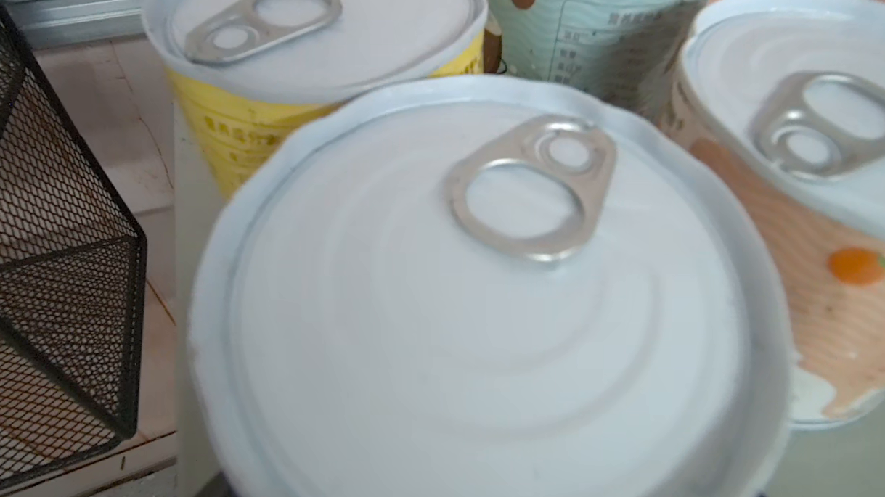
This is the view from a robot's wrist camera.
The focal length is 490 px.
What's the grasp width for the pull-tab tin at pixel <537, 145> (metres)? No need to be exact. 0.02m
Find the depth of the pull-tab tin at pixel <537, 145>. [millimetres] 80mm
